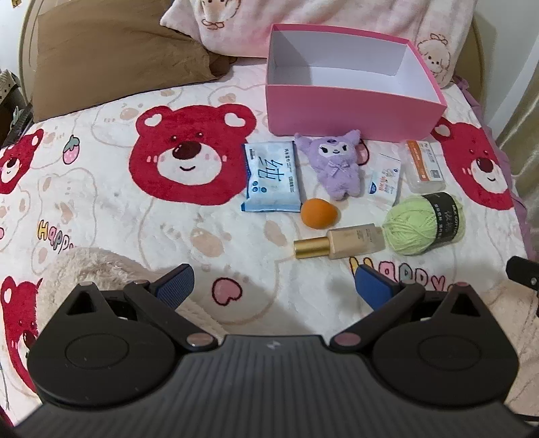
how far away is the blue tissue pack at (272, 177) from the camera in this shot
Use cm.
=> Close to 36.6 cm.
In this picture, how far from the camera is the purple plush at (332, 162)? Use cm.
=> The purple plush at (332, 162) sits about 35.4 cm away.
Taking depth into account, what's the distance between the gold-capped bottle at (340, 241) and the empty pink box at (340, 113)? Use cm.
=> My estimate is 19.2 cm.
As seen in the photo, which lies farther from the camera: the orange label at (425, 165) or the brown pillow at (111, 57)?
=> The brown pillow is further.
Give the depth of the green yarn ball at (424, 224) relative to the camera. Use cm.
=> The green yarn ball at (424, 224) sits about 26.9 cm away.
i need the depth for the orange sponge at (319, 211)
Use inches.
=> Depth: 13.1 in.
